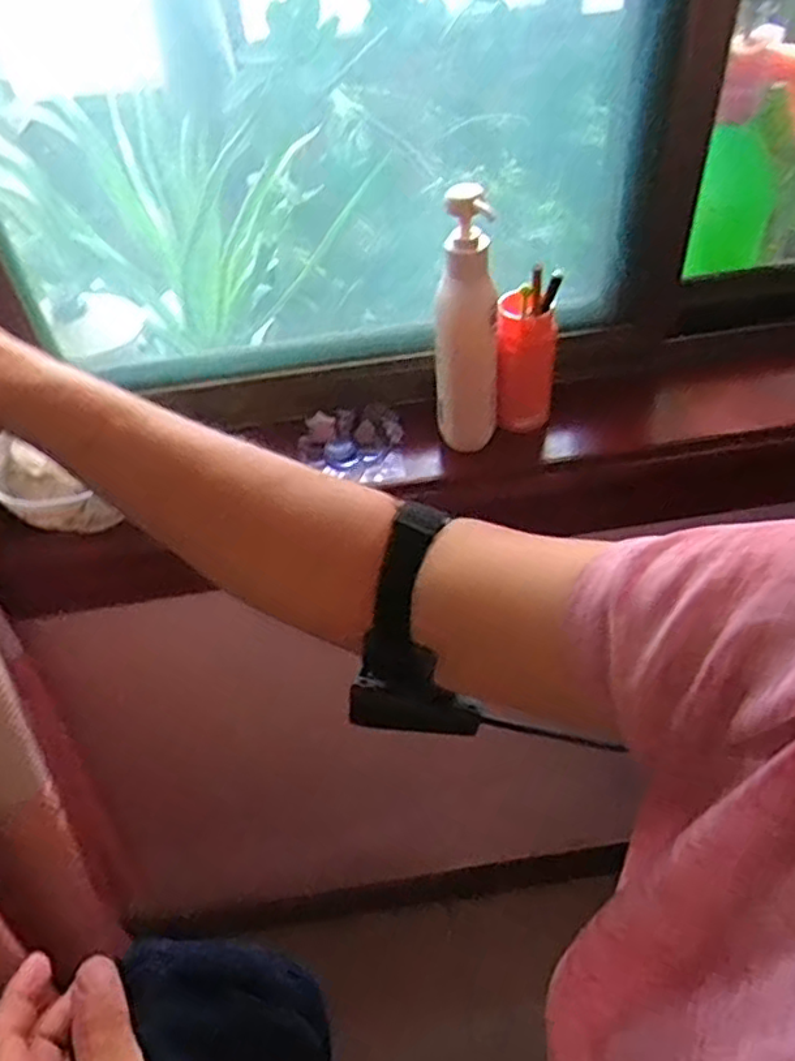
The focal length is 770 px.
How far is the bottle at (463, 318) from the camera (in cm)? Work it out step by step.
Edges: (468, 183), (464, 453)
True size ≈ 20.3 cm
Apparent size = √((468 − 464)² + (453 − 183)²) = 270 px
Depth = focal length × true size / apparent size = 770 × 20.3 / 270 = 57.9 cm
